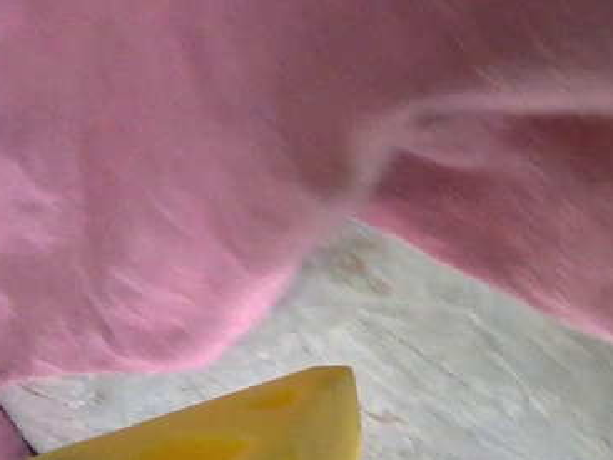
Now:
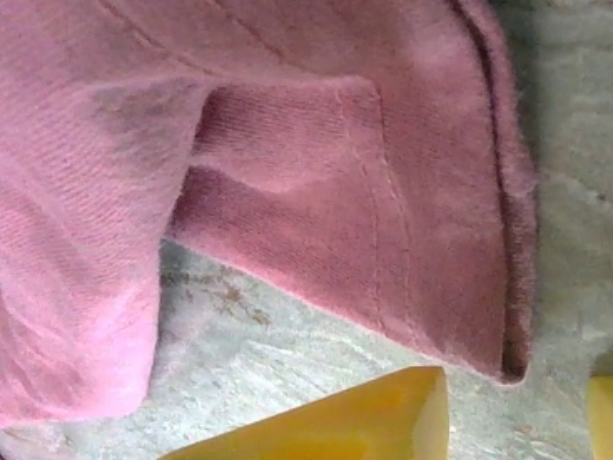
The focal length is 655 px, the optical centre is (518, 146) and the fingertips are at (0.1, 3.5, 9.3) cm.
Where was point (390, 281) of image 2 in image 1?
[551, 264]
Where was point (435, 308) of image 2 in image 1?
[587, 286]
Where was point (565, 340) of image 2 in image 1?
out of view
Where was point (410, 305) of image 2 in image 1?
[565, 284]
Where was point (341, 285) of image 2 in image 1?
[497, 260]
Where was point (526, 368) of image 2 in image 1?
out of view
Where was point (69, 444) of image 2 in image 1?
[99, 401]
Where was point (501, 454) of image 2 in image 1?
[598, 421]
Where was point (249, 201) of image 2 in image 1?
[422, 177]
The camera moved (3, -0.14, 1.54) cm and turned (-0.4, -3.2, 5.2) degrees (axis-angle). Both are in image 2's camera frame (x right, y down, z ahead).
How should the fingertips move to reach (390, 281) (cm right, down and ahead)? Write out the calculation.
In image 1: (551, 264)
Lens distortion: small
Corrected for the turn = (551, 264) rotated by (0.4, 3.2, -5.2) degrees = (598, 255)
Disparity in x = 598 - 390 = 208 px
Pixels from centre = 598 - 518 = 80 px
Depth = (focal length · move right - pixels from centre · move ahead) / disparity = (655 · 3 - 80 · 1.54) / 208 = (1965 - 123.2) / 208 = 1841.8 / 208 = 8.9 cm
Right of the camera = (x - centre x) · depth / focal length = (390 - 518) · 8.9 / 655 = -1.7 cm
Down from the camera = (y - centre y) · depth / focal length = (281 - 146) · 8.9 / 655 = 1.8 cm
From the fingertips = (right, down, depth) - fingertips = (-1.7, 1.8, 8.9) - (0.1, 3.5, 9.3) = (-1.8, -1.7, -0.4) cm
If I closed now, would that point be between the fingertips? maybe
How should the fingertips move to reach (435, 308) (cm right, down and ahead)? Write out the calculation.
In image 1: (587, 286)
Lens distortion: small
Corrected for the turn = (587, 286) rotated by (0.4, 3.2, -5.2) degrees = (636, 274)
Disparity in x = 636 - 435 = 201 px
Pixels from centre = 636 - 518 = 118 px
Depth = (focal length · move right - pixels from centre · move ahead) / disparity = (655 · 3 - 118 · 1.54) / 201 = (1965 - 181.72) / 201 = 1783.28 / 201 = 8.9 cm
Right of the camera = (x - centre x) · depth / focal length = (435 - 518) · 8.9 / 655 = -1.1 cm
Down from the camera = (y - centre y) · depth / focal length = (308 - 146) · 8.9 / 655 = 2.2 cm
From the fingertips = (right, down, depth) - fingertips = (-1.1, 2.2, 8.9) - (0.1, 3.5, 9.3) = (-1.2, -1.3, -0.4) cm
If I closed now, would that point be between the fingertips? maybe
